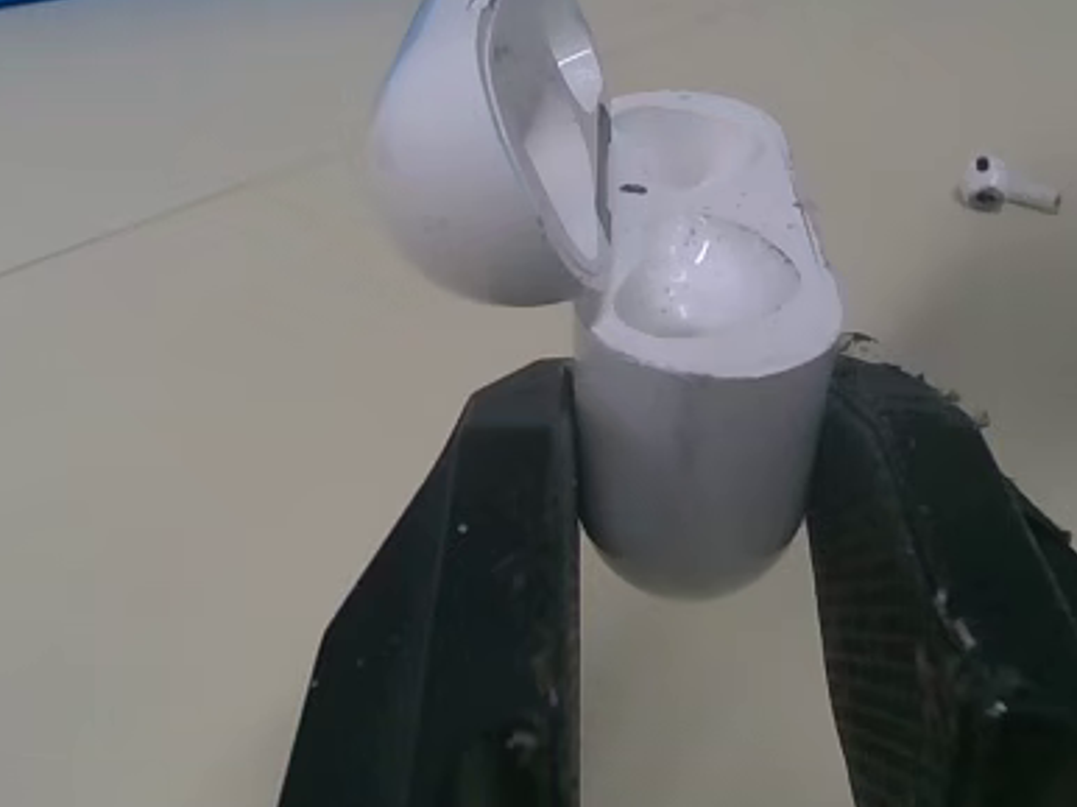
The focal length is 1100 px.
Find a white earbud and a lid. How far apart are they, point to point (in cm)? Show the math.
White earbud: at (989, 185), depth ≈ 33.5 cm
Lid: at (486, 138), depth ≈ 8.3 cm
Offset across the image ≈ 12.9 cm
Depth offset = 33.5 - 8.3 = 25.2 cm
Straight-line distance = sqrt(offset across the image^2 + depth offset^2) = sqrt(12.9^2 + 25.2^2) = 28.3 cm
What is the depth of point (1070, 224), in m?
0.330
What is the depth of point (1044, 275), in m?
0.301
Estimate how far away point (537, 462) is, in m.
0.076
